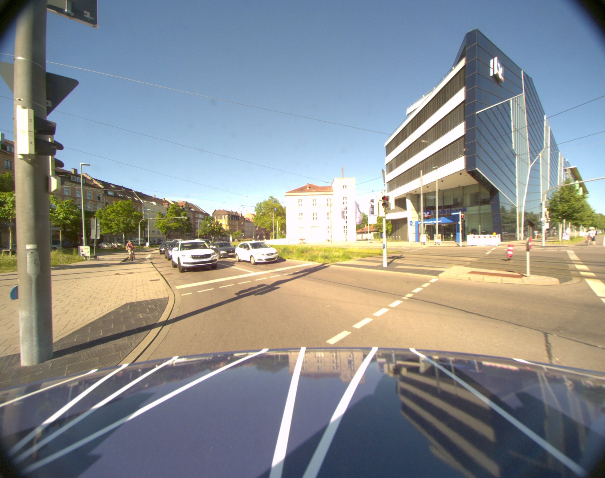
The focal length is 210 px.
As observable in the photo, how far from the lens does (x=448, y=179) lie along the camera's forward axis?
2753 cm

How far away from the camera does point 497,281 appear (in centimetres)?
639

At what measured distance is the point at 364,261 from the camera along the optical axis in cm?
1260

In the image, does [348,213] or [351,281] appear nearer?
[351,281]

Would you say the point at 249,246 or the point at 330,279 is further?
the point at 249,246

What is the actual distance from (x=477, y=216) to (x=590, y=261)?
2803 cm

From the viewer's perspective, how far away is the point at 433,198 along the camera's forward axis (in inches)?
1387

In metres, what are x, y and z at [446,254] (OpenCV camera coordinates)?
(10.30, 0.98, 15.34)

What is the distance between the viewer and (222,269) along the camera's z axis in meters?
12.1

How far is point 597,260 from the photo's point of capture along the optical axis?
405 inches

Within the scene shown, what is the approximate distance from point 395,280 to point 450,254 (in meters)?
10.6

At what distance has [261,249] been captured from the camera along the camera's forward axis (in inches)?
535

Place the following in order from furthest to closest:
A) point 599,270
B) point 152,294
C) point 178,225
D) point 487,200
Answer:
point 178,225, point 487,200, point 599,270, point 152,294

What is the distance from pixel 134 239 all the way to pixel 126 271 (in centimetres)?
6908

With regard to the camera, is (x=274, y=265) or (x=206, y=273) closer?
(x=206, y=273)

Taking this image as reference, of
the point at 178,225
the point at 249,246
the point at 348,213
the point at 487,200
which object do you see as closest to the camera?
the point at 249,246

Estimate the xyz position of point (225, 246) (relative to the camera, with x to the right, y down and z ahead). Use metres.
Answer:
(-7.44, 0.53, 20.17)

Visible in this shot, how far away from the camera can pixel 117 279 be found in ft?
31.2

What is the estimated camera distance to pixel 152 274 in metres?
11.1

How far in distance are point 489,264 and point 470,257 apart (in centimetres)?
397

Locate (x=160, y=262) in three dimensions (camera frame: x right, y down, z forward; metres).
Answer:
(-11.82, 1.77, 17.54)

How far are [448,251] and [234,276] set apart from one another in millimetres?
17292

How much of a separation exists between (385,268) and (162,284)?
9.40 m
